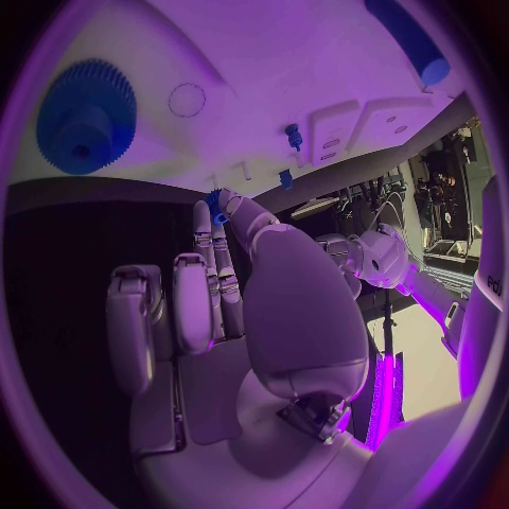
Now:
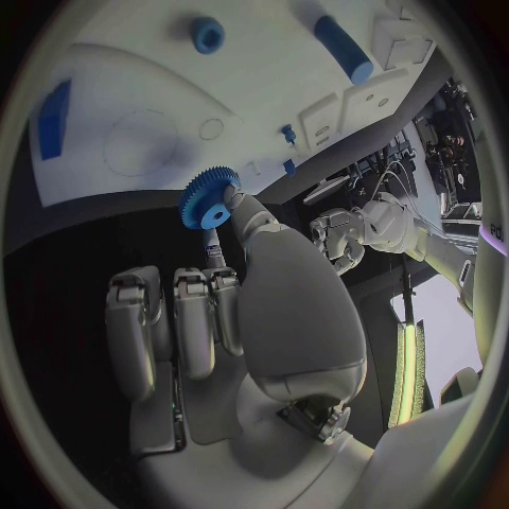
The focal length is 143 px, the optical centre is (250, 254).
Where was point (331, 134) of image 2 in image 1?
[339, 150]
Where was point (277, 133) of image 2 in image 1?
[279, 131]
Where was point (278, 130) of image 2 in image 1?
[281, 129]
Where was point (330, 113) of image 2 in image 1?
[346, 124]
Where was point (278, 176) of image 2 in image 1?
[270, 186]
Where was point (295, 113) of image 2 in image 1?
[306, 112]
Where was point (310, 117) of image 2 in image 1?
[322, 121]
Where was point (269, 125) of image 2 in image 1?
[272, 118]
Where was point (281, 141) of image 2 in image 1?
[283, 143]
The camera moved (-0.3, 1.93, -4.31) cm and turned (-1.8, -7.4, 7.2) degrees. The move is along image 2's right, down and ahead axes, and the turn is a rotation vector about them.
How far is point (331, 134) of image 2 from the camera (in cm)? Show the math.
In image 1: (339, 150)
Lens distortion: too large to triangulate
Depth by eye ~ 18.8 cm
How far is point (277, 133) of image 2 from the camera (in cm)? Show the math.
In image 1: (279, 131)
Lens distortion: too large to triangulate
Depth by eye ~ 15.8 cm
